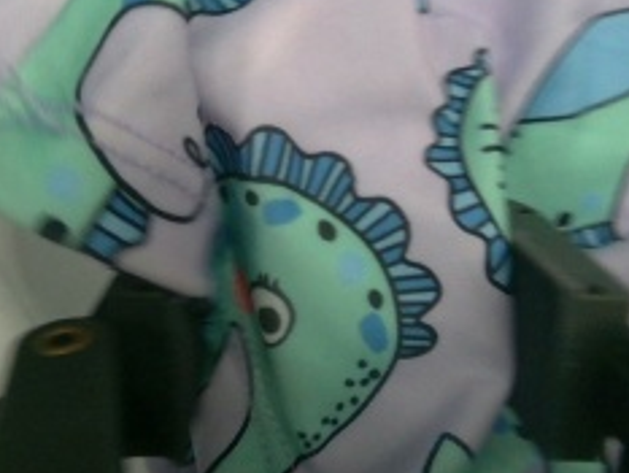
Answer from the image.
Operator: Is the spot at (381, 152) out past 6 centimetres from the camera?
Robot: Yes.
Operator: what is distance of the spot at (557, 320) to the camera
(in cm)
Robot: About 7.5 centimetres.
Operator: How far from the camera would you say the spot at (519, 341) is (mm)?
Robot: About 81 millimetres.
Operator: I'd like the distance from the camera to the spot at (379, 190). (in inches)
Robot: About 3.1 inches.
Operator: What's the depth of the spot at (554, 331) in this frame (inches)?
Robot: About 3.0 inches.
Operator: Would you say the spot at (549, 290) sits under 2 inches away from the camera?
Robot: No.
